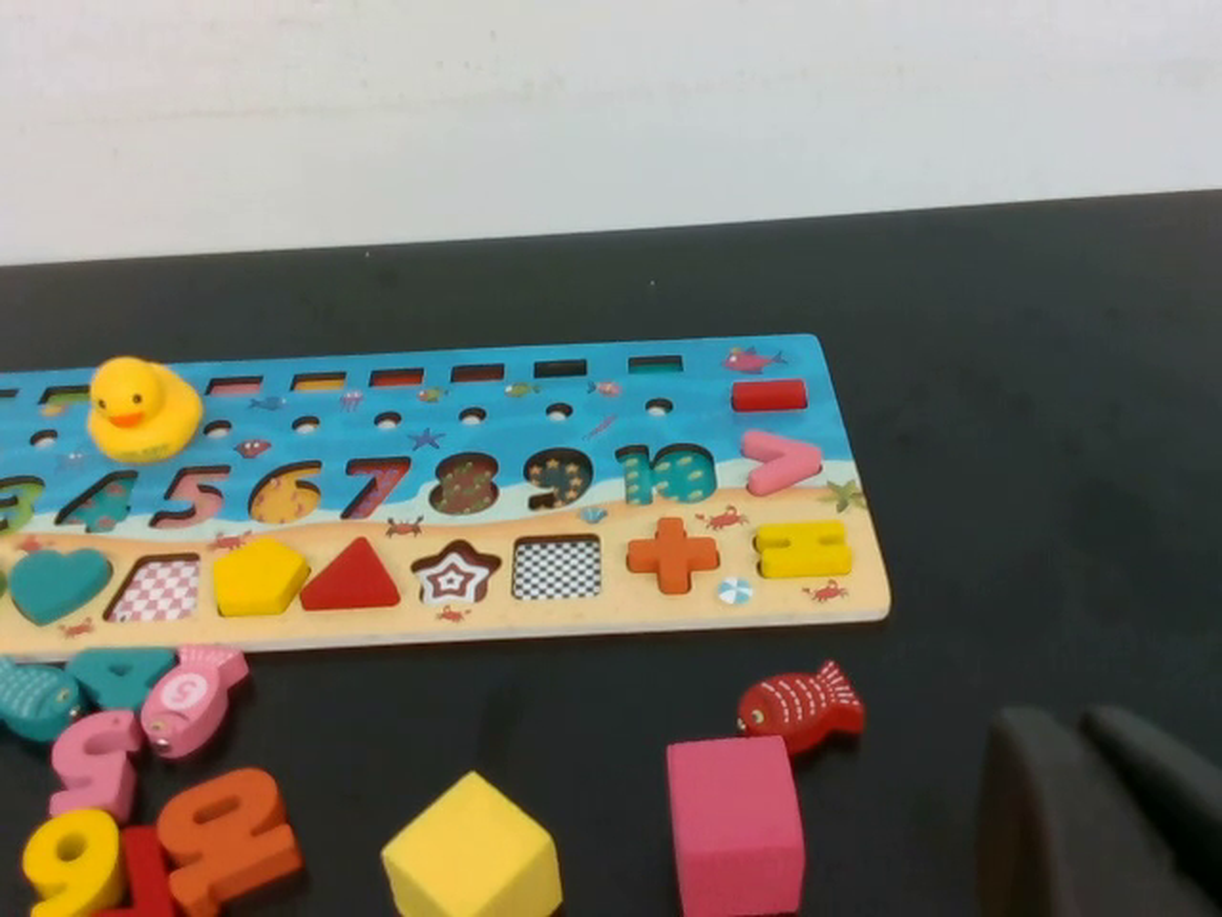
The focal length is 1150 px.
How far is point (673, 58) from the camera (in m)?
0.62
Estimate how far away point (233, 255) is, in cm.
66.3
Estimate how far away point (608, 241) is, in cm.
66.2
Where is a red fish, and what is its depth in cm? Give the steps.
Location: (800, 707)
Opposite edges: (742, 730), (854, 692)
Size in pixels = sqrt((854 - 742)^2 + (730 - 692)^2) = 118 px
Physical size: about 4.1 cm
Depth = focal length * physical size / size in pixels = 1150 * 4.1 / 118 = 40.0 cm
